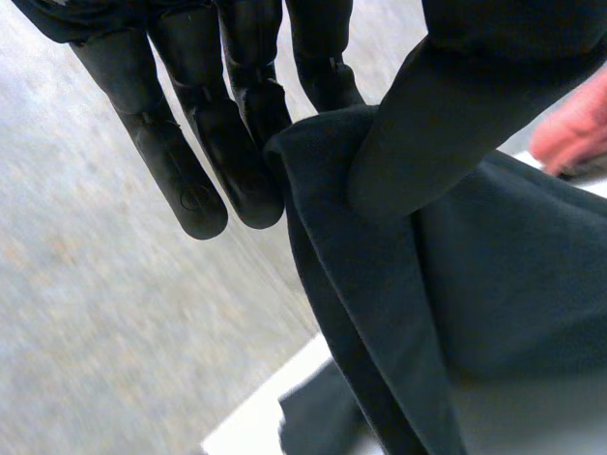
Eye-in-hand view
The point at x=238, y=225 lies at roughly 0.710 metres from the camera.
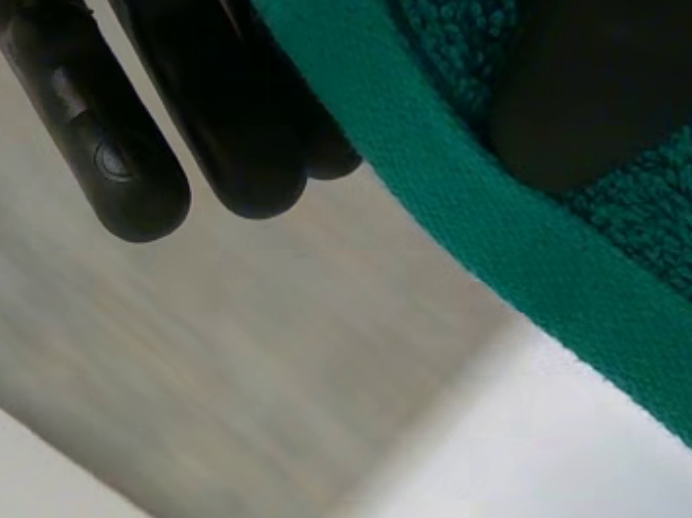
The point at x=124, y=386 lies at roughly 0.592 metres from the camera.
